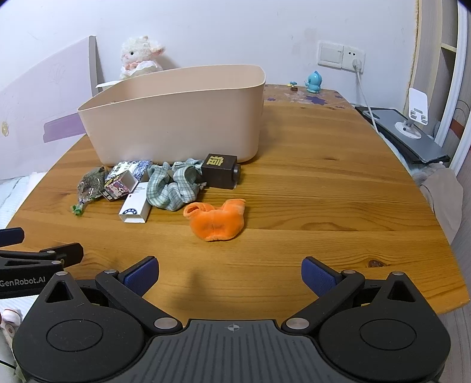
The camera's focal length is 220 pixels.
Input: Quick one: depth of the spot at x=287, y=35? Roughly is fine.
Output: about 58cm
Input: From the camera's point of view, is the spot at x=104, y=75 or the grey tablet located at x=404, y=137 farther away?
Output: the spot at x=104, y=75
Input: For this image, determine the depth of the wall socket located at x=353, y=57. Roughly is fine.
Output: about 58cm
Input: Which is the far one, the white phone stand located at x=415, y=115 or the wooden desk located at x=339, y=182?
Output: the white phone stand
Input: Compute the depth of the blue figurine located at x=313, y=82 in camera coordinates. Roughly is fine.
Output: about 61cm
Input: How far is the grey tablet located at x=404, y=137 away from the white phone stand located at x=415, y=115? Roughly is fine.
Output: about 8cm
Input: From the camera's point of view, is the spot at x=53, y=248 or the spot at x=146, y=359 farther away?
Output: the spot at x=53, y=248
